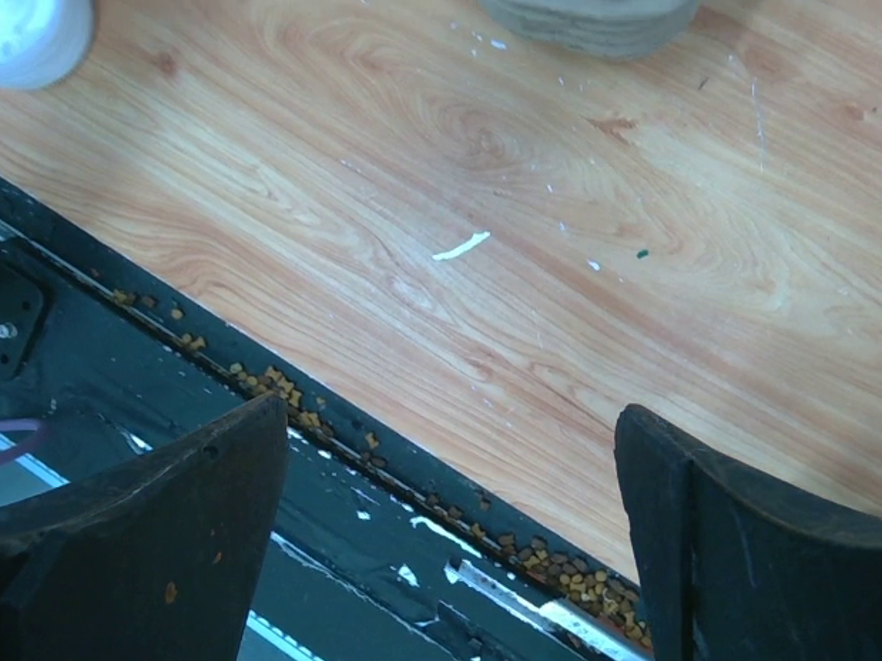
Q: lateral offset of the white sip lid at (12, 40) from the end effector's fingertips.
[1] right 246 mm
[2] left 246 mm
2

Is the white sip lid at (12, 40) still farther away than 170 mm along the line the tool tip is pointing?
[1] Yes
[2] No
1

